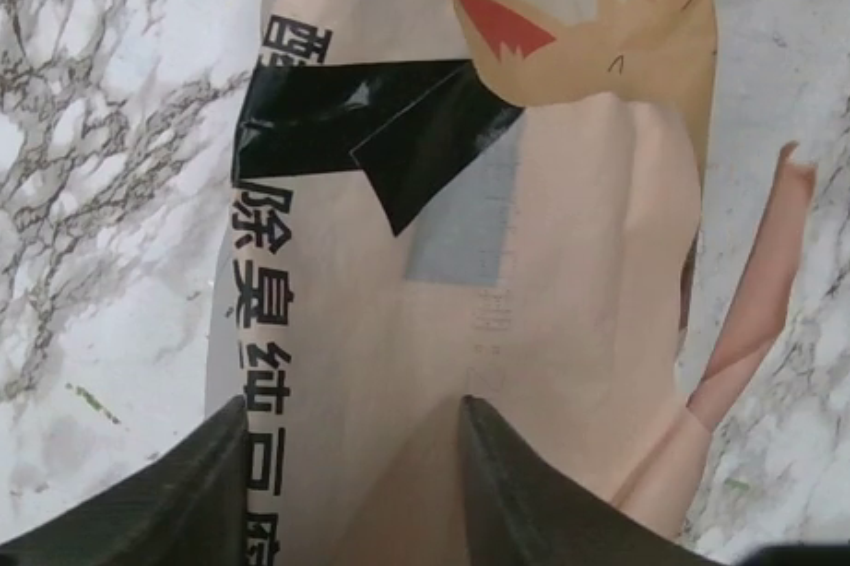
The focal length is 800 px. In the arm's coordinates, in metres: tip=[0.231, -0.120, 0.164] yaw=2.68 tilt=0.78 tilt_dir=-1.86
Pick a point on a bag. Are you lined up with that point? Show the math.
Bag: pixel (469, 139)
Going straight down, the gripper lands at: (359, 414)
Offset right in the image ≈ 0.021 m
Offset up in the image ≈ 0.050 m
Image right, in the arm's axes = (cos(yaw), sin(yaw)) = (cos(2.68), sin(2.68)) = (-0.895, 0.445)
Image up, in the arm's axes = (-sin(yaw), cos(yaw)) = (-0.445, -0.895)
Move = offset right · image right + offset up · image up = 0.021 · (-0.895, 0.445) + 0.050 · (-0.445, -0.895) = (-0.041, -0.035) m
Goal = tip + move = (0.231, -0.120) + (-0.041, -0.035) = (0.190, -0.155) m
Length of the move = √((-0.041)² + (-0.035)²) = 0.054 m
Lined up (within 0.02 m)? 0.054 ≥ 0.02, so no
